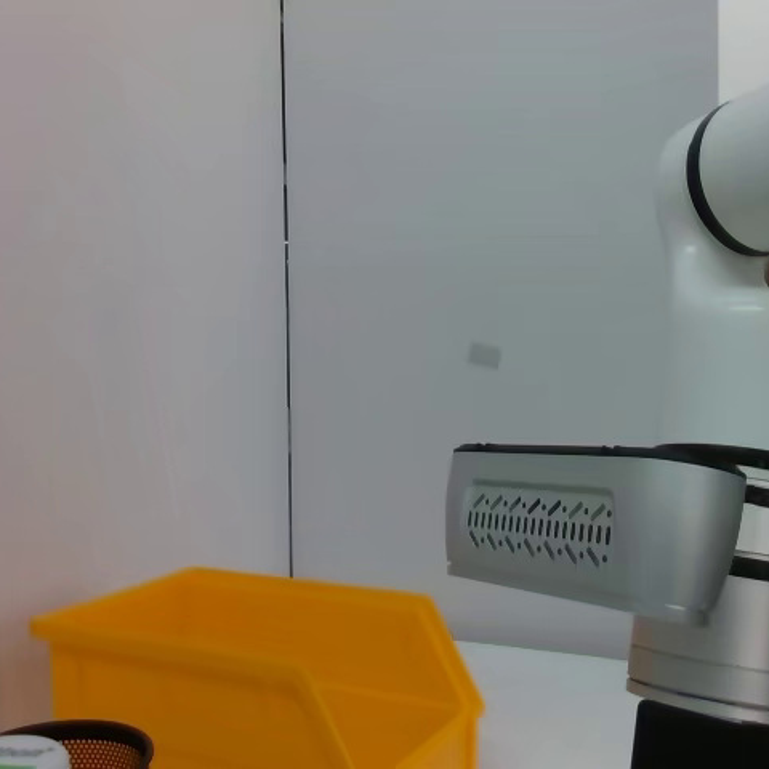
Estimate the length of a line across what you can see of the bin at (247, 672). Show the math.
Physical span ≈ 23.2 cm
Edge pixels: (52, 668), (465, 668)
Span in pixels = 465 - 52 = 413 px
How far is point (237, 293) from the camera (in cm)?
88.4
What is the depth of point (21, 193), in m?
0.630
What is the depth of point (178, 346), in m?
0.793
